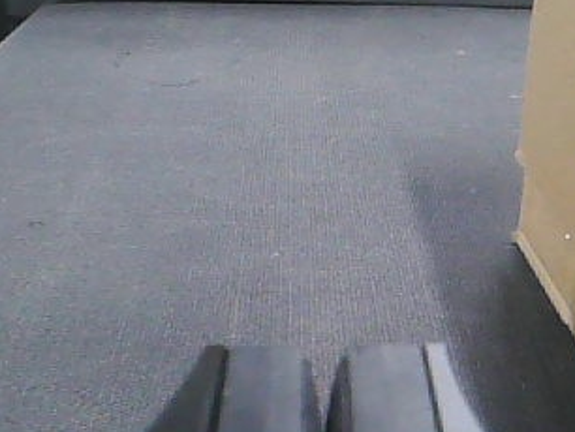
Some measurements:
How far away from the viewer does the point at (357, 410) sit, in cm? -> 8.9
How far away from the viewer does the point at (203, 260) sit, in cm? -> 46.7
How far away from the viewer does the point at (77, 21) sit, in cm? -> 87.0
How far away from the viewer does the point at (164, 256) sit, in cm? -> 47.0
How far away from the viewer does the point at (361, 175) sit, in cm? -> 56.2
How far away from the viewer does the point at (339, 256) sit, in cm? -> 47.3
